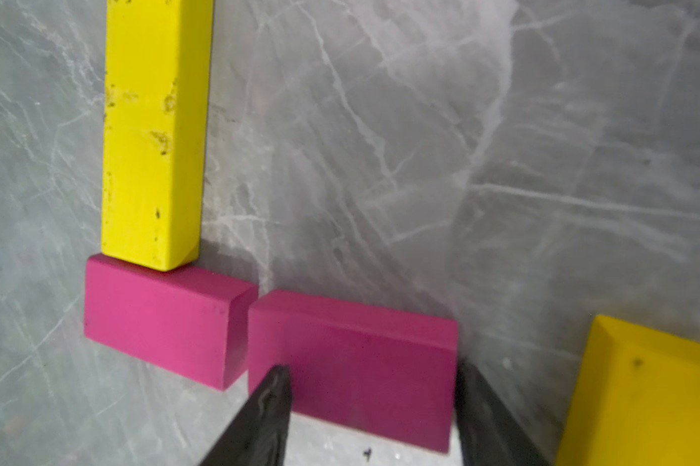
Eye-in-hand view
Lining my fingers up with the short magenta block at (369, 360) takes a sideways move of 0.2 cm right.
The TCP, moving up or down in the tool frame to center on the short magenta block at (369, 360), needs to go 1.2 cm up.
